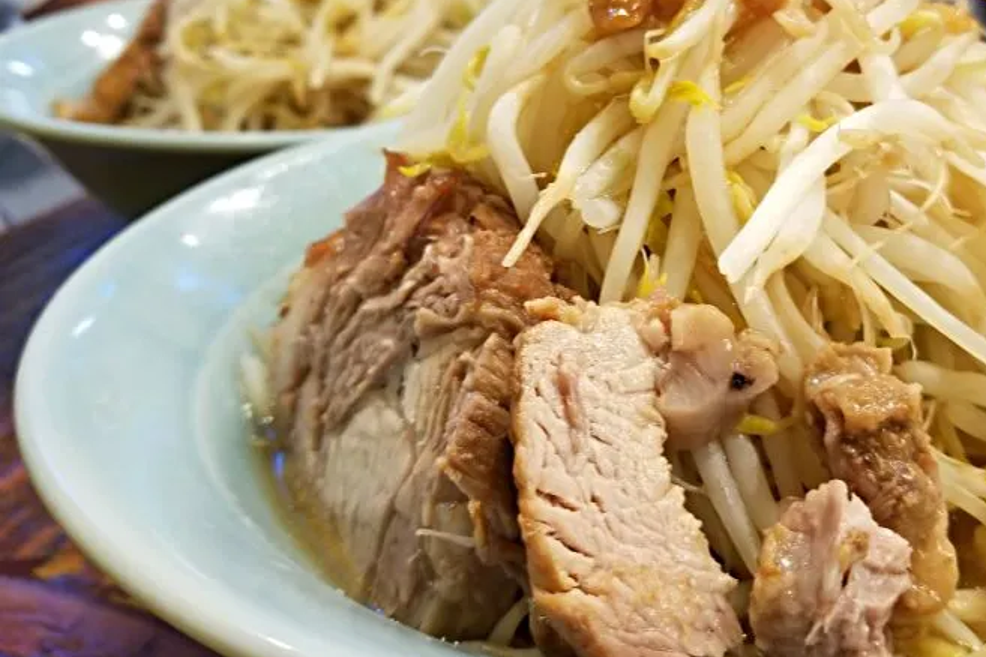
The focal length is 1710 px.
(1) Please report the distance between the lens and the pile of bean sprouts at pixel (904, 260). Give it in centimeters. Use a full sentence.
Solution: Seen from the camera, the pile of bean sprouts at pixel (904, 260) lies at a depth of 29.0 cm.
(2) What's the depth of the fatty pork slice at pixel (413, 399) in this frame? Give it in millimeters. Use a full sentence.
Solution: From where the picture was taken, the fatty pork slice at pixel (413, 399) is about 288 mm away.
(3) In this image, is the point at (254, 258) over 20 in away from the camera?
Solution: no
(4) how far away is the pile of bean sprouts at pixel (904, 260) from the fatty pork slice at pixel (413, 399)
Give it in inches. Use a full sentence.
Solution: The Euclidean distance from the fatty pork slice at pixel (413, 399) to the pile of bean sprouts at pixel (904, 260) measures 3.4 in.
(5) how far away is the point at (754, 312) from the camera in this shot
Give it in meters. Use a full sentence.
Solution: The camera sees the point at (754, 312) at a depth of 0.277 m.
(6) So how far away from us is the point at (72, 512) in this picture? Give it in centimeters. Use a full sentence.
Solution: The camera sees the point at (72, 512) at a depth of 25.6 cm.
